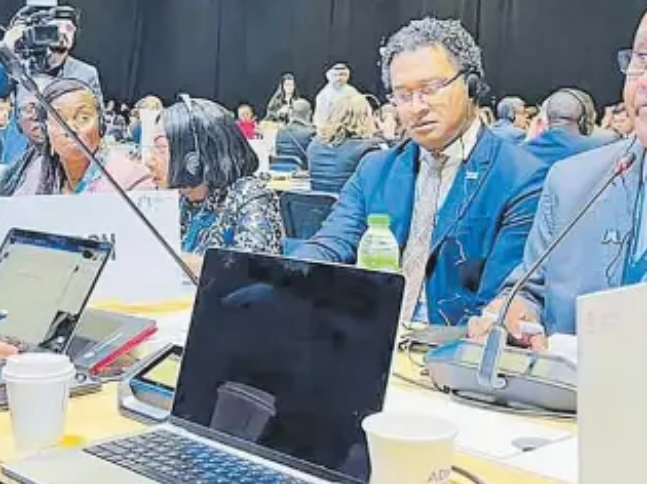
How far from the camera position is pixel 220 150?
98.2 inches

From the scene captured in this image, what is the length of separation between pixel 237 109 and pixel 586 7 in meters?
2.86

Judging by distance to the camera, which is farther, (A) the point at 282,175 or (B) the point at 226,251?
(A) the point at 282,175

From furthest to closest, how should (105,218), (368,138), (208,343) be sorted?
1. (368,138)
2. (105,218)
3. (208,343)

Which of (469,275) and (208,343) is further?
(469,275)

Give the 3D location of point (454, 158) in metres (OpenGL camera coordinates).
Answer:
(0.27, 0.17, -2.47)

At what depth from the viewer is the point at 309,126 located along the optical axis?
8.12m

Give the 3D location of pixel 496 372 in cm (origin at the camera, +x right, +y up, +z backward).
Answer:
(20, -15, -139)

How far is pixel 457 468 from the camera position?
116cm

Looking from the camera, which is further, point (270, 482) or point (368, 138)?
point (368, 138)

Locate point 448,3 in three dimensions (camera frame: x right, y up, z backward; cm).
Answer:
(101, 194, -961)

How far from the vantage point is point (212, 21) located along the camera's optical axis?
9.88 m

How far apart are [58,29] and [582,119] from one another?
8.62 feet

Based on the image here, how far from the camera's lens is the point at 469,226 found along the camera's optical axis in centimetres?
238

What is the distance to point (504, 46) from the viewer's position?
9558 millimetres

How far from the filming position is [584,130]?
5.87 m

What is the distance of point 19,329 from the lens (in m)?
1.60

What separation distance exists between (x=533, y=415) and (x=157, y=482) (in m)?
0.49

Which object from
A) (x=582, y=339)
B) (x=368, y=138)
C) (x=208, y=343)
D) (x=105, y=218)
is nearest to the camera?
(x=582, y=339)

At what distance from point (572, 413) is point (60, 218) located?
0.98 m

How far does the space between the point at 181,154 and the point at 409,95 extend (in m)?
0.50

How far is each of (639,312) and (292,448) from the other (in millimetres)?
358

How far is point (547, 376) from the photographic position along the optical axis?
138 centimetres
